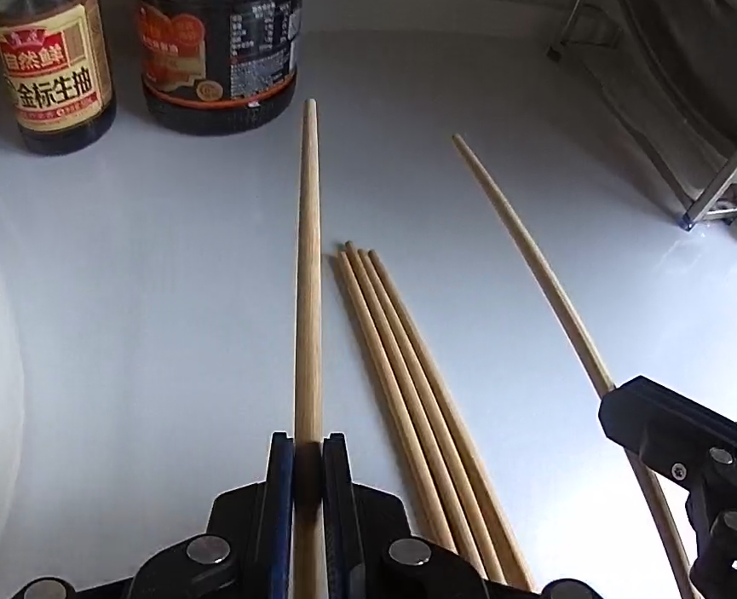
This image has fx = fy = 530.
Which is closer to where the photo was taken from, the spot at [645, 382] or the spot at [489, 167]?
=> The spot at [645, 382]
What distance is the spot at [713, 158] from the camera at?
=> Approximately 0.332 metres
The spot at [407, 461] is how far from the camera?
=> Approximately 0.219 metres
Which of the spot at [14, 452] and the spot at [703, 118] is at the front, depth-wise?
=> The spot at [14, 452]
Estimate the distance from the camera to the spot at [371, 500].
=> Approximately 0.095 metres
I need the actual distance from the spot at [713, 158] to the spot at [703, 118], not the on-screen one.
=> Approximately 0.032 metres
